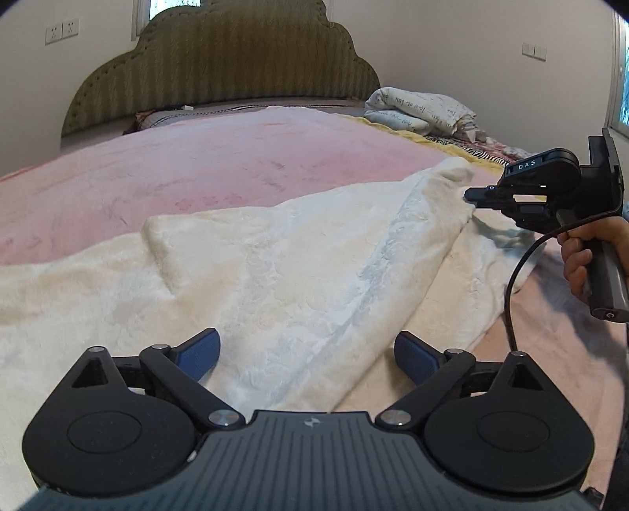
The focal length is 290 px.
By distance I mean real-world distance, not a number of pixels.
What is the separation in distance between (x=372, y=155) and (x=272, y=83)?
4.165 ft

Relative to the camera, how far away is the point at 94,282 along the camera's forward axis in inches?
6.03

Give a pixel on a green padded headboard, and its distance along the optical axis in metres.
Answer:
(220,66), 1.152 metres

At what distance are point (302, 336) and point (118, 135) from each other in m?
1.40

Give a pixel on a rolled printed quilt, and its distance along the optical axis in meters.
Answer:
(416, 107), 0.833 meters

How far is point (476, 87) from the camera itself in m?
1.38

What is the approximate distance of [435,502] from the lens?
0.04m

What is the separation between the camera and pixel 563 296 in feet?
0.67

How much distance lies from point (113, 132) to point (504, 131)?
210.2 centimetres

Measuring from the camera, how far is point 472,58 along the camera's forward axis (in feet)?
4.27

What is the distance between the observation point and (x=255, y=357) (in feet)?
0.45

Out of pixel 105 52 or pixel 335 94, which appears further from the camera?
pixel 335 94

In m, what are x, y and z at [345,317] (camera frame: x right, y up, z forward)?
(0.019, -0.030, 0.163)

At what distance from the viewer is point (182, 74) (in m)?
1.06

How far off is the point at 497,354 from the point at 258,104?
1482 millimetres

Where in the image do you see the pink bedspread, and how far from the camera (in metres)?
(177, 173), 0.312 metres

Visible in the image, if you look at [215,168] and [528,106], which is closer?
[215,168]

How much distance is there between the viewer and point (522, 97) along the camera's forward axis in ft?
3.89

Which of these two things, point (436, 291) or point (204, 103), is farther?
point (204, 103)

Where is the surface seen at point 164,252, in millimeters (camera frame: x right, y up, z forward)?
(-102, 7, 186)
